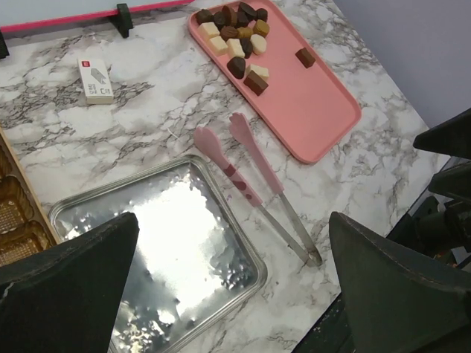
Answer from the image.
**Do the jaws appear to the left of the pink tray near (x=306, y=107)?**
yes

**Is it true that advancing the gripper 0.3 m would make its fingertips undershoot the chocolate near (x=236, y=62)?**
yes

